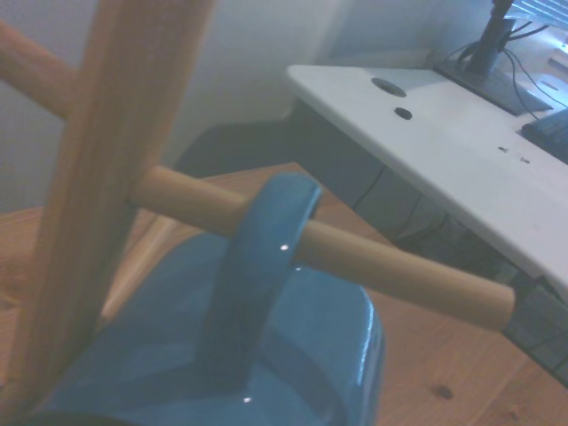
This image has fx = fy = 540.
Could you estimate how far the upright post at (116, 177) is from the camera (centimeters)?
11.1
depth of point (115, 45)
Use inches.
3.8
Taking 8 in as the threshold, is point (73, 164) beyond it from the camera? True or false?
False.
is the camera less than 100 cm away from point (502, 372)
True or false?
True.
